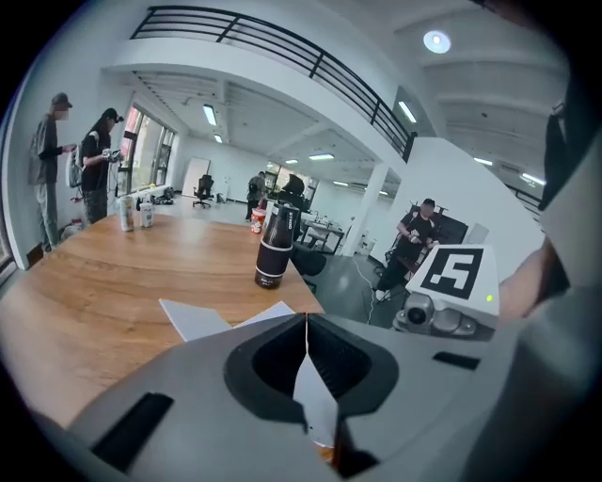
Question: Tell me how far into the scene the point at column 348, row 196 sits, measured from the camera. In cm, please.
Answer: Approx. 526.1 cm.

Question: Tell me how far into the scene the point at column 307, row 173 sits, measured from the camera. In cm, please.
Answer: Approx. 495.9 cm.

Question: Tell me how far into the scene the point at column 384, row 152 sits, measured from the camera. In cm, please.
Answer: Approx. 252.8 cm.

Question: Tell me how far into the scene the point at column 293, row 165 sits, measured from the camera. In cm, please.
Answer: Approx. 489.9 cm.

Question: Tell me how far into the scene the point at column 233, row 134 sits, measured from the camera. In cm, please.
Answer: Approx. 391.5 cm.

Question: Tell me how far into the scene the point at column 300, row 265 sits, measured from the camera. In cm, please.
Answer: Approx. 130.6 cm.

